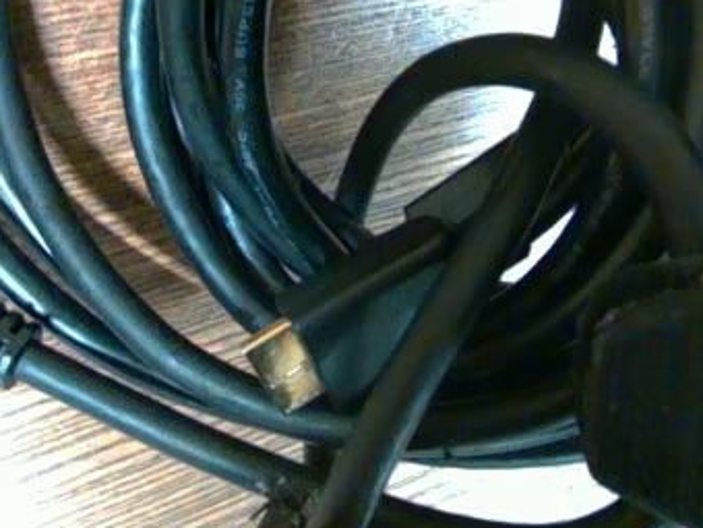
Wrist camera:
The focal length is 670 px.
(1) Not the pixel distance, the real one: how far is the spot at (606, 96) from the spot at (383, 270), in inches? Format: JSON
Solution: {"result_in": 1.3}
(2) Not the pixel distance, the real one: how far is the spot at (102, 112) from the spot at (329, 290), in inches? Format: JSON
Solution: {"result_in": 1.8}
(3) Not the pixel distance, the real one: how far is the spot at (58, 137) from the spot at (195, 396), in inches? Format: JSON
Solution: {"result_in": 1.7}
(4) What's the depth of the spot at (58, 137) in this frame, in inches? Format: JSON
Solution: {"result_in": 3.9}
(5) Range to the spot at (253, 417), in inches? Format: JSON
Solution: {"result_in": 3.6}
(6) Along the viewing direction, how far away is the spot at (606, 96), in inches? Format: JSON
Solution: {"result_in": 2.6}
